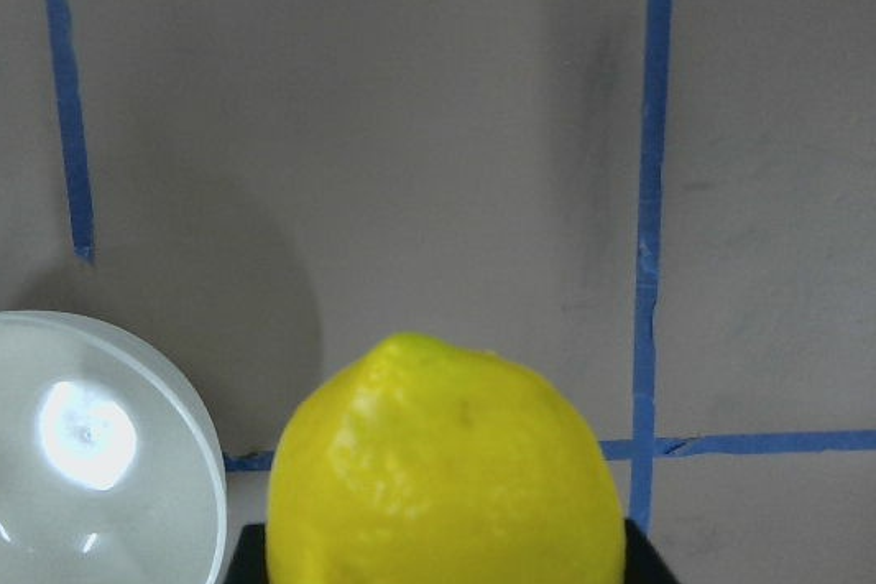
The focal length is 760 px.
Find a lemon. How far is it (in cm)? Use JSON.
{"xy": [447, 525], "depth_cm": 13.1}
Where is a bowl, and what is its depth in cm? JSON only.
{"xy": [38, 484], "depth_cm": 36.0}
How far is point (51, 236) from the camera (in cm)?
33.1
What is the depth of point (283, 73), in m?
0.313
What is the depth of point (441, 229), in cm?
32.9
